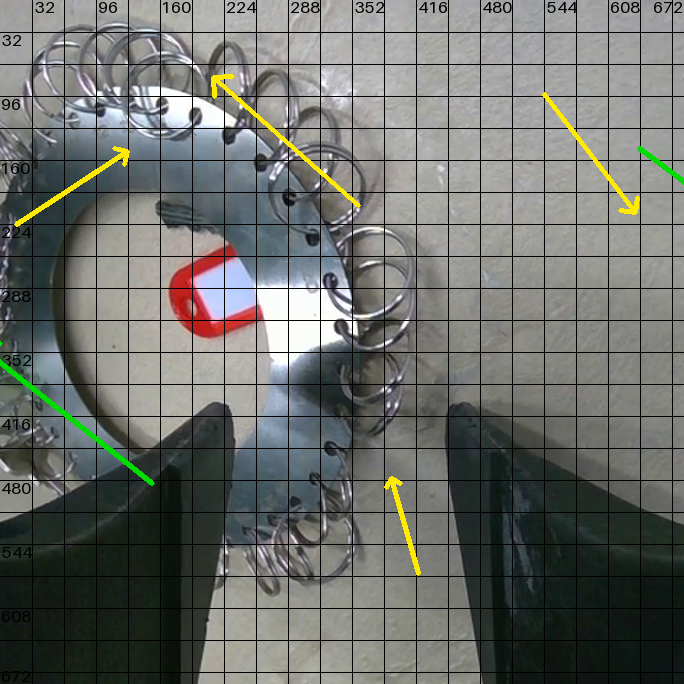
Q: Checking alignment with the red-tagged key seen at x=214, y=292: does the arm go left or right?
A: Looks like left.
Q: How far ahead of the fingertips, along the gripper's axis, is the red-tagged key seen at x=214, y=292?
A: Approximately 1.5 inches.
